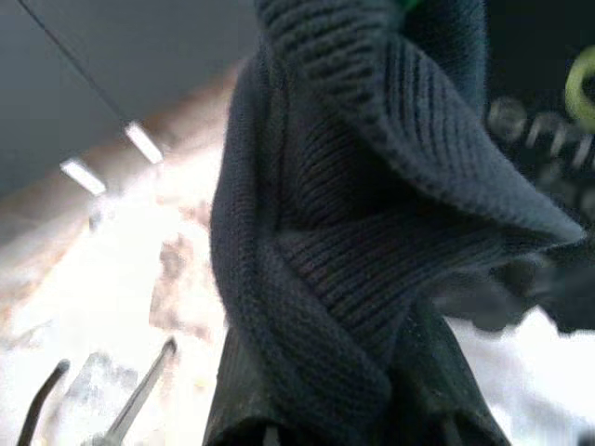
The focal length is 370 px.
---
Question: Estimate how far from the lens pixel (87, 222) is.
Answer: 38.5 inches

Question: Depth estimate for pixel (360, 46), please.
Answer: 2.6 inches

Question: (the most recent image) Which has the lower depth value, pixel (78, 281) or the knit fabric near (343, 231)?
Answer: the knit fabric near (343, 231)

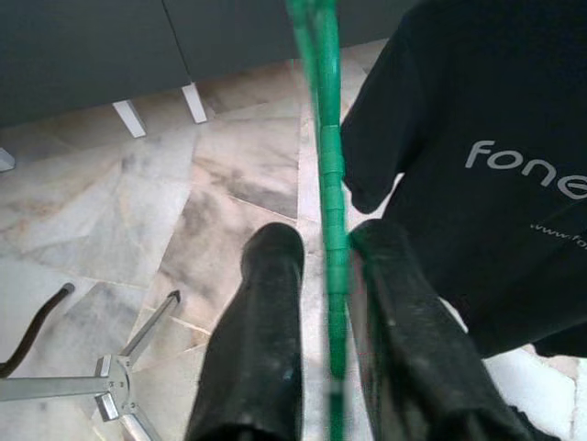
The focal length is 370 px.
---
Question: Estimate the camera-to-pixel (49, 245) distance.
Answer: 35.8 inches

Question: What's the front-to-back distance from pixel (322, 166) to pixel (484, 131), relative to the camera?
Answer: 7.8 inches

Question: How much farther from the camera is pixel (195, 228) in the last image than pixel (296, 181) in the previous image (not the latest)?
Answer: 33.2 inches

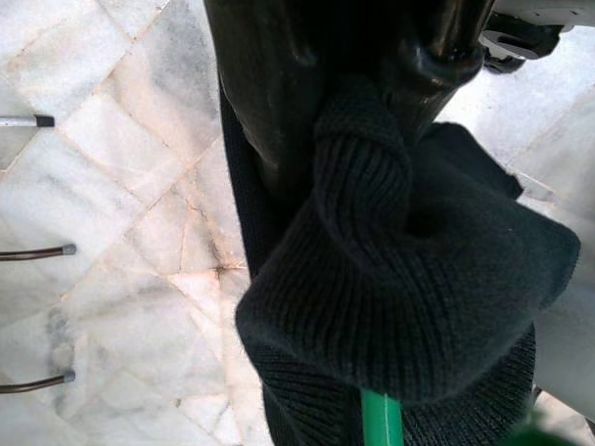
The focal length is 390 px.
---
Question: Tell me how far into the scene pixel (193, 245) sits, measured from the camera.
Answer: 35.8 inches

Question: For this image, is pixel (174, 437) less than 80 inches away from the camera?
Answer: yes

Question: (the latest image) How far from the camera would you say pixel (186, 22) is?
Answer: 29.1 inches

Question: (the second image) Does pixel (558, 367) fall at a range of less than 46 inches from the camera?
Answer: yes

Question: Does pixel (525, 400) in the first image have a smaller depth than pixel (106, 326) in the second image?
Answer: yes

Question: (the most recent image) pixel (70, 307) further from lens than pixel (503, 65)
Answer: yes

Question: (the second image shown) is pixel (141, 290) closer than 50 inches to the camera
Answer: yes

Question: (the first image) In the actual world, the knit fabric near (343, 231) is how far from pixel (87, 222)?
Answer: 42.4 inches

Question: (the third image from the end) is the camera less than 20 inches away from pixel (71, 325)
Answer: no

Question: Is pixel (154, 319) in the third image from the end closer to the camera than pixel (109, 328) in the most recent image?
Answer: yes

